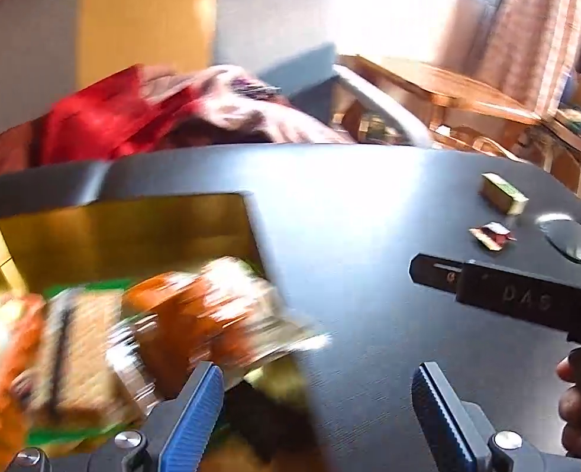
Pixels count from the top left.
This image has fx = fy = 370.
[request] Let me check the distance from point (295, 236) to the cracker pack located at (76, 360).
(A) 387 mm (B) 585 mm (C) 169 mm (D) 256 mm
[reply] D
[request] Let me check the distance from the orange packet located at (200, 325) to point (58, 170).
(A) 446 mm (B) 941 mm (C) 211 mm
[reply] A
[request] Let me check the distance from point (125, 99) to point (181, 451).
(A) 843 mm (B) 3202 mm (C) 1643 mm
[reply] A
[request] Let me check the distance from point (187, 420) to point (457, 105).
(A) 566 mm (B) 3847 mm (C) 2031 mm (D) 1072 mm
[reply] D
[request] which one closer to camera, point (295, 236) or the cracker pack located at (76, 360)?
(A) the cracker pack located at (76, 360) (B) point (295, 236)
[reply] A
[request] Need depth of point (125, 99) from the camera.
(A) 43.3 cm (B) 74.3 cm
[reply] B
